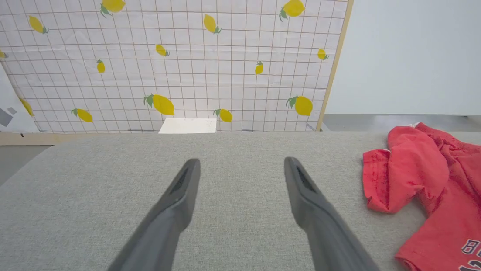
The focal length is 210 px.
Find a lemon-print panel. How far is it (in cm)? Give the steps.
Location: (174, 66)
Endpoints: (2, 66), (332, 66)
Size in the image = 332 - 2 = 330 px
Real size: about 127.2 cm
Distance = focal length * real size / size in the image = 210 * 127.2 / 330 = 80.9 cm
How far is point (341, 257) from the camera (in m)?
0.060
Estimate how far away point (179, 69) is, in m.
0.810
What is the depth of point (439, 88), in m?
1.101
